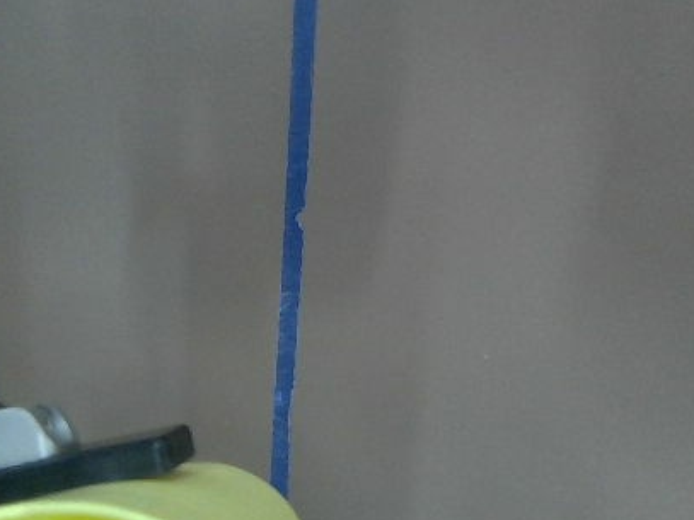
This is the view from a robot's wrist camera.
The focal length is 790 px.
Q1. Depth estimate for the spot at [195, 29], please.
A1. Around 32.6 centimetres.

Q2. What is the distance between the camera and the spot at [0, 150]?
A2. Estimated at 39.5 centimetres.

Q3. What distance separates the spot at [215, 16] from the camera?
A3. Estimated at 31.9 centimetres.

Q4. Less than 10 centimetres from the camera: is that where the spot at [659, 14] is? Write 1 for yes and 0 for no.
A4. 0

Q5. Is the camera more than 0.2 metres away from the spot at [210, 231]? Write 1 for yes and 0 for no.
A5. 1

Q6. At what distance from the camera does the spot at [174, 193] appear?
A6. Roughly 34.9 centimetres from the viewpoint.

